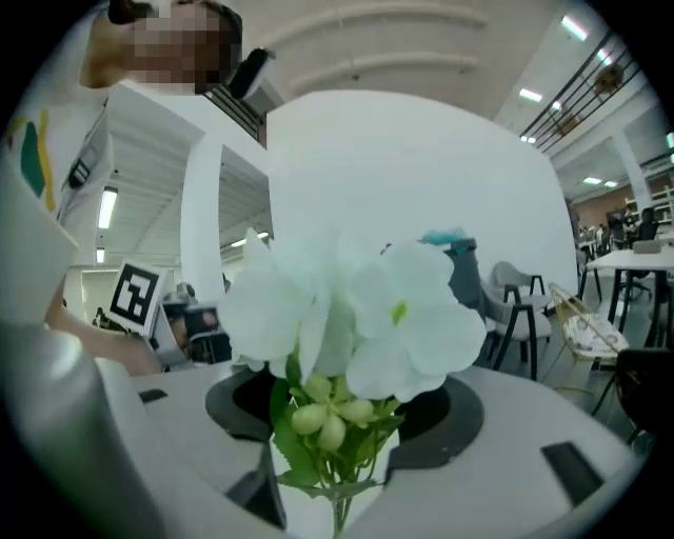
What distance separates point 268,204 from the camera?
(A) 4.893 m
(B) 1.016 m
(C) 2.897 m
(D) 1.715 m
C
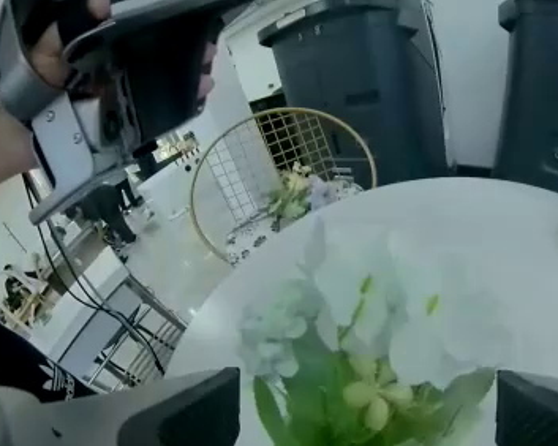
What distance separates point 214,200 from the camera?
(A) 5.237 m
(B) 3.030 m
B
